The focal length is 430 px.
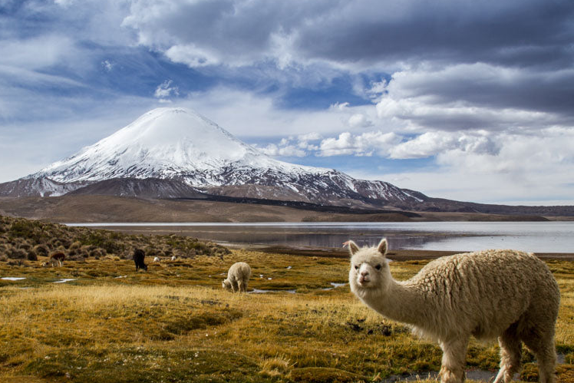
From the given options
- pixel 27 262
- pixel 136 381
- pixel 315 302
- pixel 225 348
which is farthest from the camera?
pixel 27 262

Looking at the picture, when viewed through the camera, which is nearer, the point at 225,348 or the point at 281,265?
the point at 225,348

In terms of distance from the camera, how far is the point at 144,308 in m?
16.7

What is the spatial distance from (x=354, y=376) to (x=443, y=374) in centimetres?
304

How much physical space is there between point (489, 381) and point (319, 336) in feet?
17.5

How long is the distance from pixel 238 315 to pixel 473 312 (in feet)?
36.2

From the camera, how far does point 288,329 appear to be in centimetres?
1525

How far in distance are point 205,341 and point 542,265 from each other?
31.3 ft

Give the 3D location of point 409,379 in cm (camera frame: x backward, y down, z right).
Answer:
(-1122, 490, 316)

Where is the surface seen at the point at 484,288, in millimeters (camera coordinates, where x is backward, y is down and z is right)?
(-8993, 1997, 4022)

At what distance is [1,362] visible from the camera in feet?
32.4

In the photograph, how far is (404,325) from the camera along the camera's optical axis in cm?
1679

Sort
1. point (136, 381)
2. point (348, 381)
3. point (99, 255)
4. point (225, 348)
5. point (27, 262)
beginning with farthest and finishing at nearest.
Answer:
point (99, 255), point (27, 262), point (225, 348), point (348, 381), point (136, 381)

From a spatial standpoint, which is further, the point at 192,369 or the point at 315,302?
the point at 315,302

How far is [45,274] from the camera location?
29472 mm

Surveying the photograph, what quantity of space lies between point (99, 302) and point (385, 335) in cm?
1149

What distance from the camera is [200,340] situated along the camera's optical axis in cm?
1362

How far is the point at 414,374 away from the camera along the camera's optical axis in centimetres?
1187

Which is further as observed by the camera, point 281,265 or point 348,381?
point 281,265

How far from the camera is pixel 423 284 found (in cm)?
922

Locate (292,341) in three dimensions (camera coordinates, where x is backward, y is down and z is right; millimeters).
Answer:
(-13942, 4921, 169)

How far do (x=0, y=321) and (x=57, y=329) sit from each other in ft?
7.44

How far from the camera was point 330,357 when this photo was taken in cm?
1225
